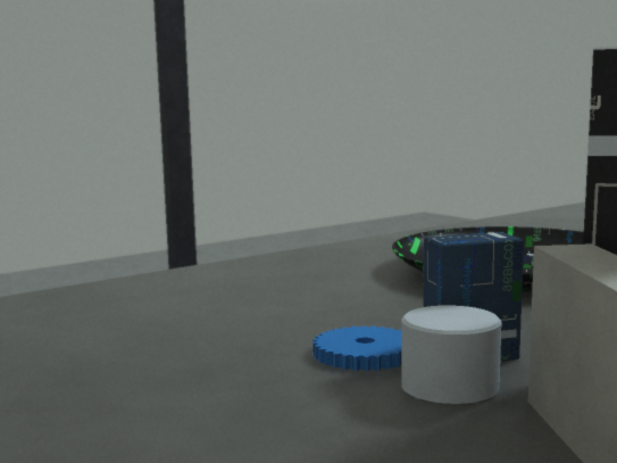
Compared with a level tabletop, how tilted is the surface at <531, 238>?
33 deg.
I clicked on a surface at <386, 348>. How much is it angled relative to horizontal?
1 deg.
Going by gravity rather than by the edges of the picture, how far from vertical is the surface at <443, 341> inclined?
0 deg.
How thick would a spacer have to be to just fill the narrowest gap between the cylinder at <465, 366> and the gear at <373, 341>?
0.6 inches.
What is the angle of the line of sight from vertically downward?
80 deg.
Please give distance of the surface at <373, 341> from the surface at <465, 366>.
3.3 inches.
